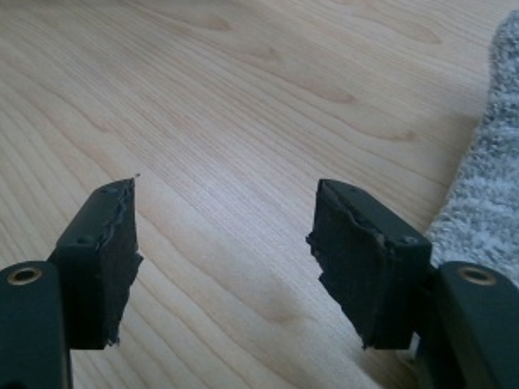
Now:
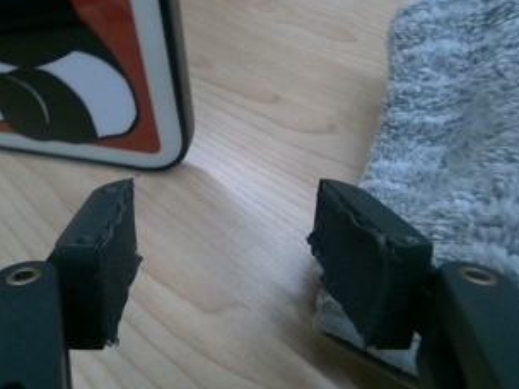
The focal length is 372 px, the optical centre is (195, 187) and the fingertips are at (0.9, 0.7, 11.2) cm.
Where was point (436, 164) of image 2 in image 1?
out of view
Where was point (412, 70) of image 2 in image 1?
out of view
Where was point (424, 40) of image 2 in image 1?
out of view
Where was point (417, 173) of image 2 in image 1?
out of view
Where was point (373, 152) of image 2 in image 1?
[465, 168]
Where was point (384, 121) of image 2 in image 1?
[484, 136]
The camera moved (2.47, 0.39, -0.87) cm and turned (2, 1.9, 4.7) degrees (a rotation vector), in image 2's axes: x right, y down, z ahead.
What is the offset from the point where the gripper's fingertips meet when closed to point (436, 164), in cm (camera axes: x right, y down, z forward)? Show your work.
In image 1: out of view, so can't triangulate
Estimated depth ~ 13.9 cm
Right of the camera = (x - centre x) * depth / focal length = (436 - 195) * 13.9 / 372 = 9.0 cm
Down from the camera = (y - centre y) * depth / focal length = (164 - 187) * 13.9 / 372 = -0.9 cm
Offset = (right, down, depth) - fingertips = (9.0, -0.9, 13.9) - (0.9, 0.7, 11.2) = (8.1, -1.6, 2.7) cm
Between the fingers? no
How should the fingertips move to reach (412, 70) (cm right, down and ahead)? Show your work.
In image 1: out of view, so can't triangulate
Estimated depth ~ 14.6 cm
Right of the camera = (x - centre x) * depth / focal length = (412 - 195) * 14.6 / 372 = 8.5 cm
Down from the camera = (y - centre y) * depth / focal length = (70 - 187) * 14.6 / 372 = -4.6 cm
Offset = (right, down, depth) - fingertips = (8.5, -4.6, 14.6) - (0.9, 0.7, 11.2) = (7.6, -5.3, 3.4) cm
Between the fingers? no
